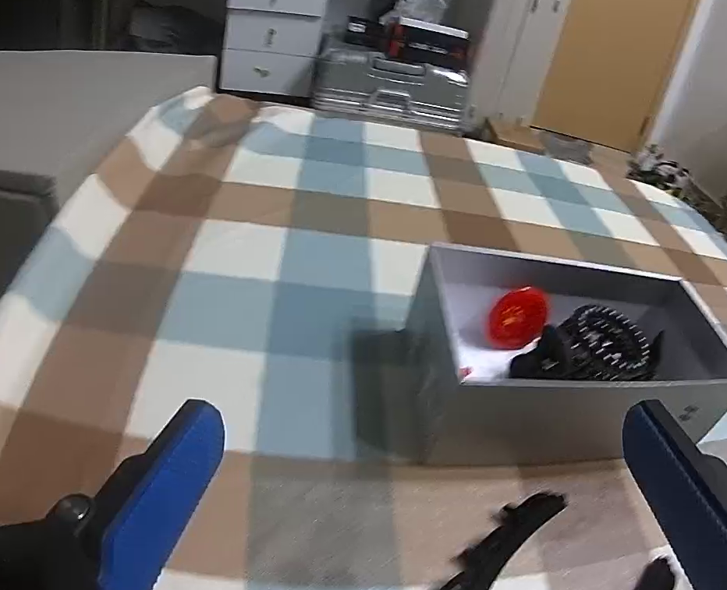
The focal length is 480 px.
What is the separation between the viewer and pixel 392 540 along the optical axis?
7.31 inches

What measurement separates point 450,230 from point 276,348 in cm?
19.5

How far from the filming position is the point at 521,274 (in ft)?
0.86

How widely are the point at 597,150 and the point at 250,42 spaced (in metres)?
1.74

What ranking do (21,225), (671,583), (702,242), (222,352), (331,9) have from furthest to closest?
(331,9) → (702,242) → (21,225) → (222,352) → (671,583)

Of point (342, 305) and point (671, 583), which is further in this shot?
point (342, 305)

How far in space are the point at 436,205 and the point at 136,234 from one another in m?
0.25

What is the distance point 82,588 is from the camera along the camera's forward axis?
5.1cm

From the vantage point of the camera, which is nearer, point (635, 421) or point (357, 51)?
point (635, 421)

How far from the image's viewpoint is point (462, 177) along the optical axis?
48.2cm

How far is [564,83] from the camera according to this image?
6.632 ft

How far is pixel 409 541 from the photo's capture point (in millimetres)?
186

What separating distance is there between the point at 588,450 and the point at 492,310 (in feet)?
0.32

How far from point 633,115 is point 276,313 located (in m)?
2.52

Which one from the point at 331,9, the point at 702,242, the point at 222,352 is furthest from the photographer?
the point at 331,9

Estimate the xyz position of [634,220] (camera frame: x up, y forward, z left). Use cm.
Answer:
(8.4, 48.5, -31.0)

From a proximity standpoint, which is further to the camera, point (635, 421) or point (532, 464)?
point (532, 464)

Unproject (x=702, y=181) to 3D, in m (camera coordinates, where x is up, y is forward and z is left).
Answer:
(0.535, 1.839, -1.610)

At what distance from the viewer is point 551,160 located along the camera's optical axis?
57.8cm

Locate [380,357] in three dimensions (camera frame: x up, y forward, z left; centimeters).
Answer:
(-3.5, 26.9, -0.9)

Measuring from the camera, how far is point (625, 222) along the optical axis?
47.5 centimetres

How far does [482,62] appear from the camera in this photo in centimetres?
148.6

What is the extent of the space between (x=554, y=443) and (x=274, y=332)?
0.16 metres
